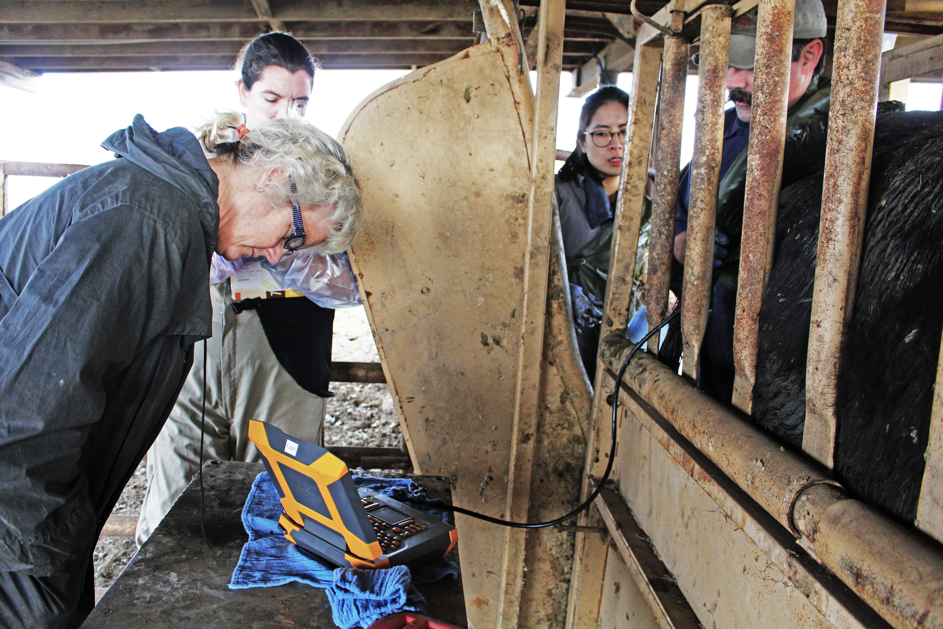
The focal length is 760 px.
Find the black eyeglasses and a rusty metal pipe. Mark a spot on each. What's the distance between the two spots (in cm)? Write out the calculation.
Black eyeglasses: pixel (296, 223), depth ≈ 143.4 cm
Rusty metal pipe: pixel (703, 177), depth ≈ 140.2 cm
Offset across the image ≈ 76.1 cm
Depth offset = 143.4 − 140.2 = 3.2 cm
Straight-line distance = √(offset across the image² + depth offset²) = √(76.1² + 3.2²) = 76.2 cm
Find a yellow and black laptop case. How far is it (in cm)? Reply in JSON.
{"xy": [343, 508], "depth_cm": 123.6}
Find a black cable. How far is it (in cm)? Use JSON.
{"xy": [611, 448], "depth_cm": 169.6}
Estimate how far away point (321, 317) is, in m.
2.083
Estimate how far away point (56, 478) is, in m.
1.172
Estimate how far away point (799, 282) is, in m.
1.181
